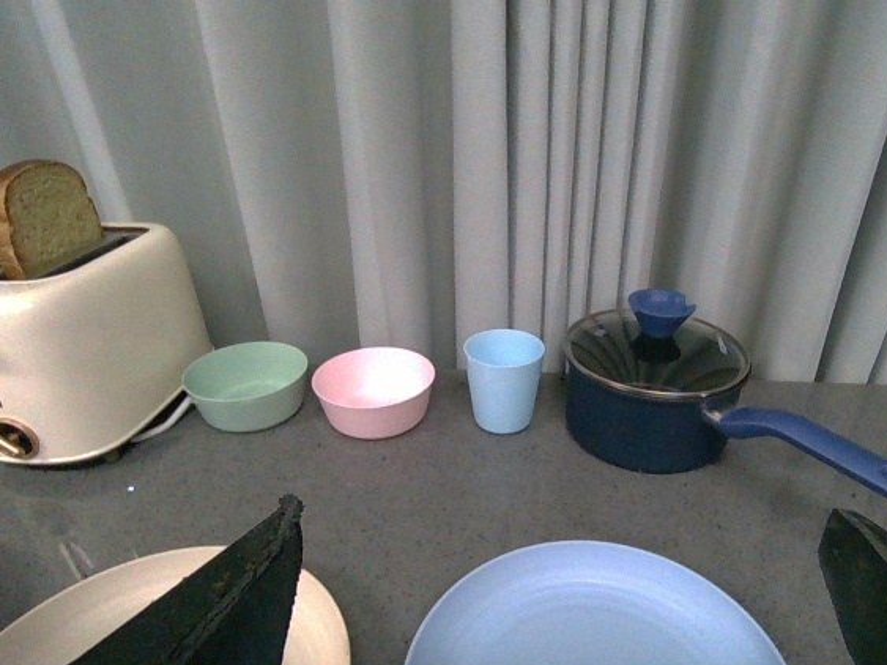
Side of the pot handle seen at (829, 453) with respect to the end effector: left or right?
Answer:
Right
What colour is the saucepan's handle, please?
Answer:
Dark blue
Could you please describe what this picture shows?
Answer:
A dark countertop in front of grey curtains holds a toaster with bread in it, two bowls, a cup, a lidded saucepan and two plates, with dark gripper fingers at the edges.
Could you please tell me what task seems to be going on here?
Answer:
Handling kitchen items with a gripper
